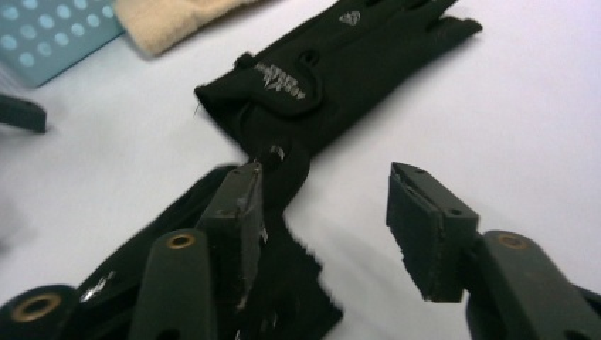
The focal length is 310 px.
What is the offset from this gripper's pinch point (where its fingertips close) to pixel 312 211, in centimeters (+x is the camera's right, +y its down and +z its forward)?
(-0.3, 1.5, 4.3)

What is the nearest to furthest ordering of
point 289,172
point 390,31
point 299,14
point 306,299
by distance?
point 306,299
point 289,172
point 390,31
point 299,14

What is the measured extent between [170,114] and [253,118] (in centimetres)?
7.1

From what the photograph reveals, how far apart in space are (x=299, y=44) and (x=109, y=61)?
17.2 centimetres

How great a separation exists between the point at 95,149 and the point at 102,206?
0.05m

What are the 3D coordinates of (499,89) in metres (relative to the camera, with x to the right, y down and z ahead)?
(0.118, -0.047, 0.181)

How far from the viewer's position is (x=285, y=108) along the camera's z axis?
0.17 metres

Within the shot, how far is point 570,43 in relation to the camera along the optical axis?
0.635 ft

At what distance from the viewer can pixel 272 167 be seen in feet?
0.50

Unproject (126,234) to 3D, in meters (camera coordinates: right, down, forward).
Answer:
(-0.094, 0.035, 0.166)

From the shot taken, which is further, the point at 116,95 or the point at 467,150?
the point at 116,95

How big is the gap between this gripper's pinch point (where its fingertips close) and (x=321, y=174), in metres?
0.06

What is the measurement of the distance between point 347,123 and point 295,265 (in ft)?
0.28

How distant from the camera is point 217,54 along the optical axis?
0.804 feet

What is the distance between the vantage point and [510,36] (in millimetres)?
206

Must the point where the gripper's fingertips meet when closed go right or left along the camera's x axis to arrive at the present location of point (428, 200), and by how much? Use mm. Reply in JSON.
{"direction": "right", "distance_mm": 24}

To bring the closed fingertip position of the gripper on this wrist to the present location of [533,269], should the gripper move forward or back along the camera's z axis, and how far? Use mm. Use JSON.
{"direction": "back", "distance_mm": 54}

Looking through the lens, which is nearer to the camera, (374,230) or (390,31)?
(374,230)

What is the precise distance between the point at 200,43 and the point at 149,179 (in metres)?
0.13

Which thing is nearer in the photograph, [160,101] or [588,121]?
[588,121]

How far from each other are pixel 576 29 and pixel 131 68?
0.32 metres

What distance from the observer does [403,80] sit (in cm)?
18.5

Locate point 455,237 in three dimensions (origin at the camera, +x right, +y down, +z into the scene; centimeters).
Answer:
(3.5, 1.5, 7.0)

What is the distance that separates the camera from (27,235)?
0.17 m

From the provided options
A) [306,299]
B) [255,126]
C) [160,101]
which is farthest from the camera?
[160,101]

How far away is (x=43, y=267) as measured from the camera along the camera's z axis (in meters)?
0.16

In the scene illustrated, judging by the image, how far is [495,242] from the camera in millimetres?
66
